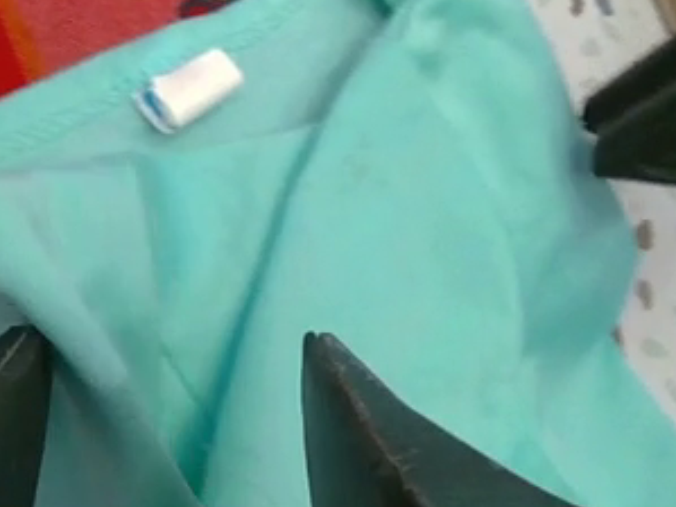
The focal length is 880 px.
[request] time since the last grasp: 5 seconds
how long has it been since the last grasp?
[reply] 5 seconds
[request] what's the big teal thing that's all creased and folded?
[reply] it's a piece of fabric, probably a garment.
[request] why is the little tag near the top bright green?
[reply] the tag isn't green, it's white with a bit of blue at one end.
[request] how far between pixel (636, 356) and the smooth white neck label at (191, 91)
Give it in cm. No need to be exact.
[reply] 23 cm
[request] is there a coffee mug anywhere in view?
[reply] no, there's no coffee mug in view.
